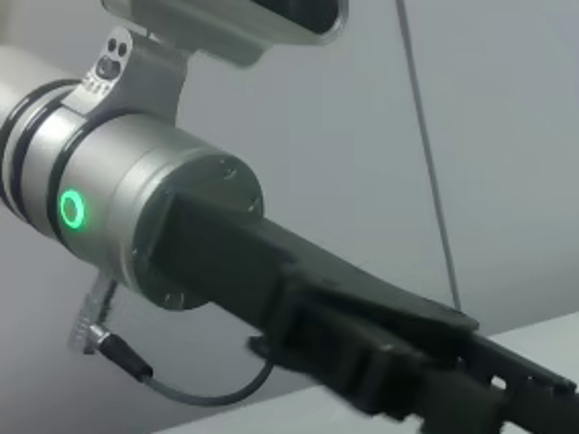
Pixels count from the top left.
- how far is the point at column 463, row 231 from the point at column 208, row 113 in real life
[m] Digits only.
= 0.185
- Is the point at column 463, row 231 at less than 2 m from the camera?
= yes
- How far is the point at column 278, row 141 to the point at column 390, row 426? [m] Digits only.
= 0.217
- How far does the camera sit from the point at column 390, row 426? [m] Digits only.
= 0.659
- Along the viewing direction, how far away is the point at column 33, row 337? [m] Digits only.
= 0.810
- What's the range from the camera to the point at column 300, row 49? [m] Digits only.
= 0.776
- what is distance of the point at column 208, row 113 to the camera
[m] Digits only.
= 0.783
